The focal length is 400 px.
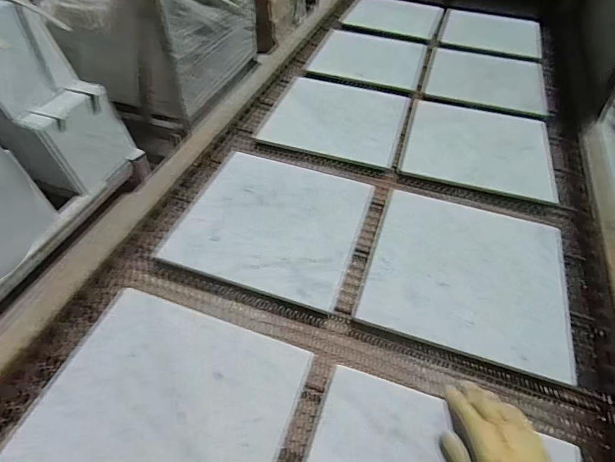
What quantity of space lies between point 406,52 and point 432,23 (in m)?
0.252

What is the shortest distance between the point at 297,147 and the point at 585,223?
57.7 centimetres

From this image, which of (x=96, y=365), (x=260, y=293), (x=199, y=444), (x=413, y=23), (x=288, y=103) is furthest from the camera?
(x=413, y=23)

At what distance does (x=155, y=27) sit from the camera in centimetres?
147.9

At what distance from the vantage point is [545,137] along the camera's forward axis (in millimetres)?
901

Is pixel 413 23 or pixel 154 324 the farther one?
pixel 413 23

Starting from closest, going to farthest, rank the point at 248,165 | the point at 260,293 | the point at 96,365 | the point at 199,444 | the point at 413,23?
the point at 199,444
the point at 96,365
the point at 260,293
the point at 248,165
the point at 413,23

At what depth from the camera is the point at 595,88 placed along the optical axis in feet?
3.240

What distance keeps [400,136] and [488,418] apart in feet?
1.987

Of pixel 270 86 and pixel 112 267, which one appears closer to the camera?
pixel 112 267

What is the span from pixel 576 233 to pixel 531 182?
131 mm

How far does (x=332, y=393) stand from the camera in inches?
20.14

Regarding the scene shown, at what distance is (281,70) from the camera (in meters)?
1.099

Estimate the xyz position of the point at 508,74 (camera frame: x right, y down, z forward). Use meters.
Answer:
(0.551, -0.428, 1.092)

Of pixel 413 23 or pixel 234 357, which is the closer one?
pixel 234 357

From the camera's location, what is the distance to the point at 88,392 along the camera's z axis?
1.650 ft

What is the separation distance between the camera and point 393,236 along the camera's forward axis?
69.6 centimetres

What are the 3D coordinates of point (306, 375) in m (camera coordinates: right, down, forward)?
(-0.002, 0.193, 0.534)

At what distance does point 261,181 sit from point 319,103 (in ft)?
1.009

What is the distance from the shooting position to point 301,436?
1.671 feet

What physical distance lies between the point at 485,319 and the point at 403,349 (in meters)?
0.131

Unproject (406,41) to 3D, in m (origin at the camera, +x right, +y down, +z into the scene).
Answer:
(0.310, -0.596, 1.255)

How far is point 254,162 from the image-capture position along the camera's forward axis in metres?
0.811
